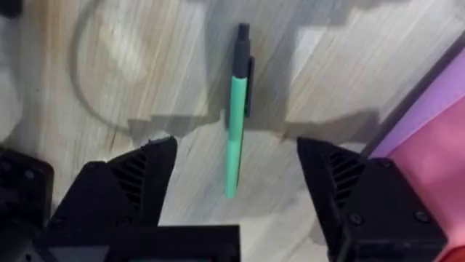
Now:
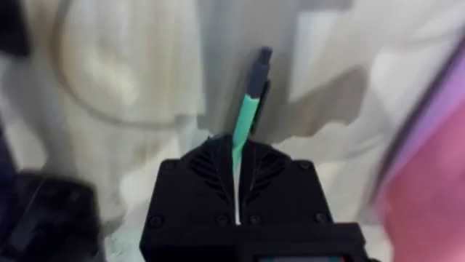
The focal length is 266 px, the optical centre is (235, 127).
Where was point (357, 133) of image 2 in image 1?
hidden
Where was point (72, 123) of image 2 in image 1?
[47, 95]
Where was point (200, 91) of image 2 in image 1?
[184, 87]
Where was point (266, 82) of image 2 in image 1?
moved
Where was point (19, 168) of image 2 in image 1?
out of view
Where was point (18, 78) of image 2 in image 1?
[1, 38]
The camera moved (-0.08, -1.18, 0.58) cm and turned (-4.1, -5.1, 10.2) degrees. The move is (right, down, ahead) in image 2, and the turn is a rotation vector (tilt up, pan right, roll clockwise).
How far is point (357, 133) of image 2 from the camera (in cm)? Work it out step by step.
Match in image 1: hidden, so can't triangulate
Depth ~ 19.5 cm
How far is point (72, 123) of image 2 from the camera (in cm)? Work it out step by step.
Match in image 1: (47, 95)
Lens distortion: small
Without the rotation = (47, 95) rotated by (4.1, 5.1, -10.2) degrees = (75, 108)
Parallax in y = 108 - 123 = -15 px
Pixels from centre = 108 - 127 = -19 px
Depth = (focal length * move down - pixels from centre * move ahead) / parallax = (266 * (-1.18) - (-19) * 0.58) / (-15) = (-313.88 - (-11.02)) / (-15) = -302.86 / (-15) = 20.2 cm
